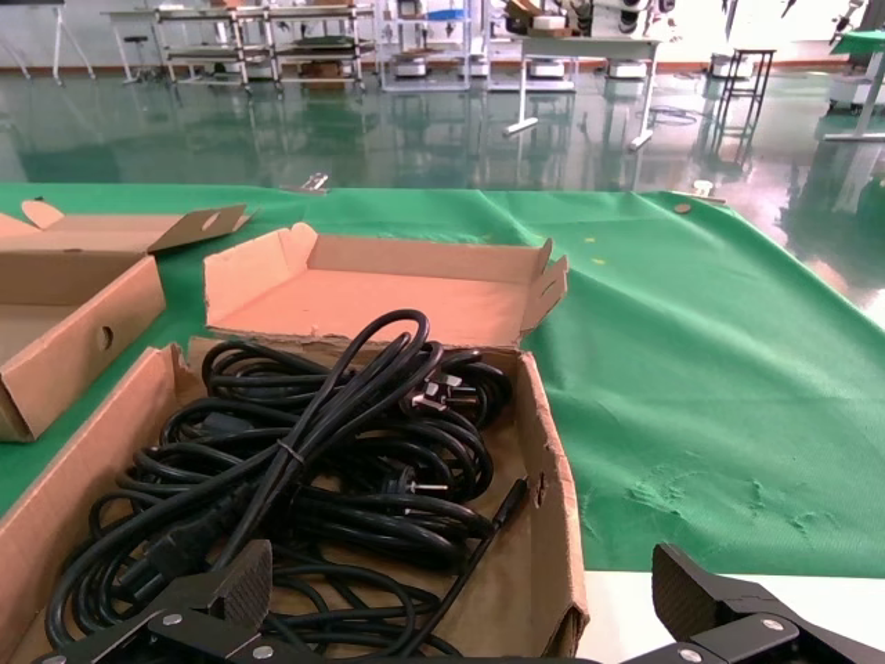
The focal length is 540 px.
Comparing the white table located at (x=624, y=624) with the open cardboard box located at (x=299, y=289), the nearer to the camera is the white table.
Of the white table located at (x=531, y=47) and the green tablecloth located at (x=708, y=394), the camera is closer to the green tablecloth.
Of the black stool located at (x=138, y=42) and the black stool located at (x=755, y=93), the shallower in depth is the black stool located at (x=755, y=93).
